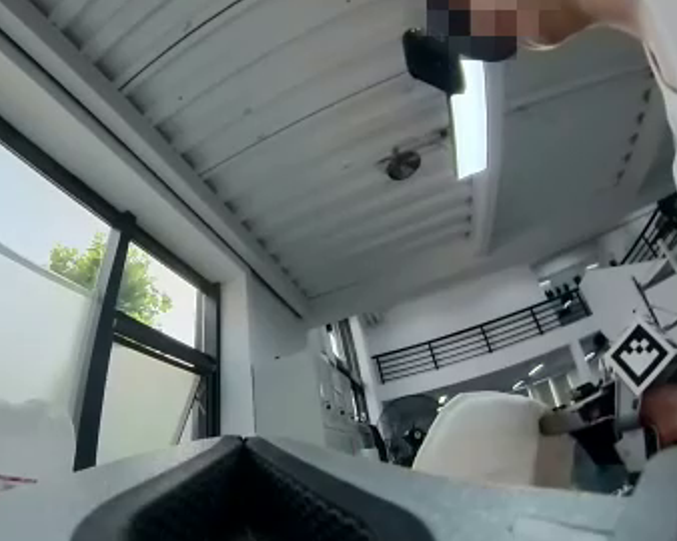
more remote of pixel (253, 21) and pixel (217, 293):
Pixel (217, 293).
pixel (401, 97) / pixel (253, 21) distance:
1.0 m.
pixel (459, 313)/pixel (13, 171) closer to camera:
Pixel (13, 171).
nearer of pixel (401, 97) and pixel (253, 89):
Pixel (253, 89).
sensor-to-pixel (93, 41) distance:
1.0 m.
